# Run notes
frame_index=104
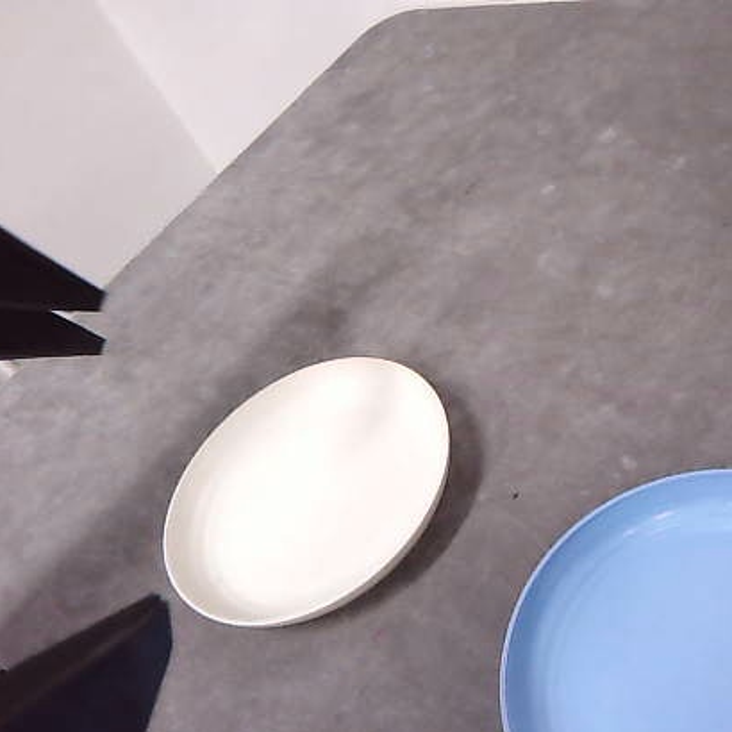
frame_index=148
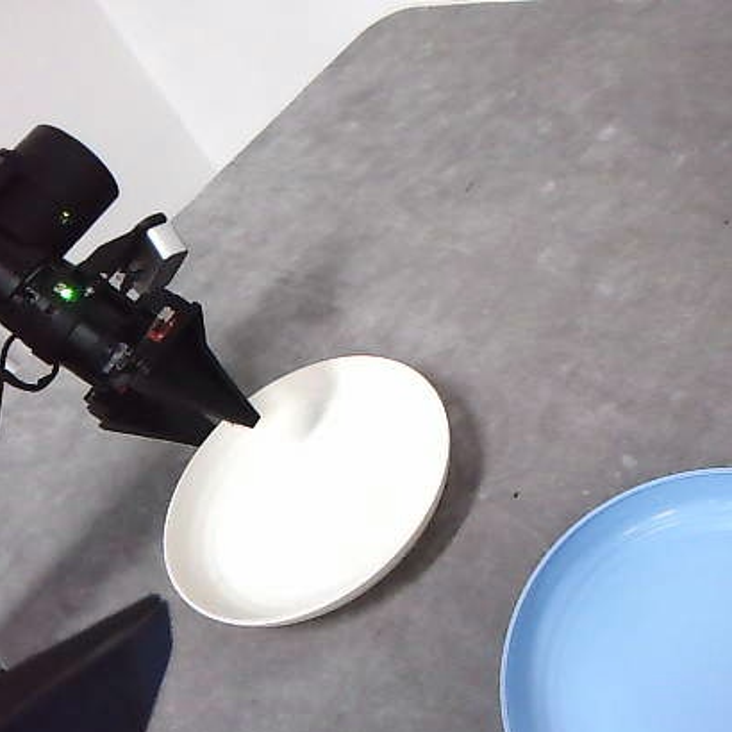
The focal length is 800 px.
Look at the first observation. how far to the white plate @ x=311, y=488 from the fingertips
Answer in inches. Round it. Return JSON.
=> {"answer_in": 16}
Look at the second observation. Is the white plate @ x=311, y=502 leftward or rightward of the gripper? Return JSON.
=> {"answer": "left"}
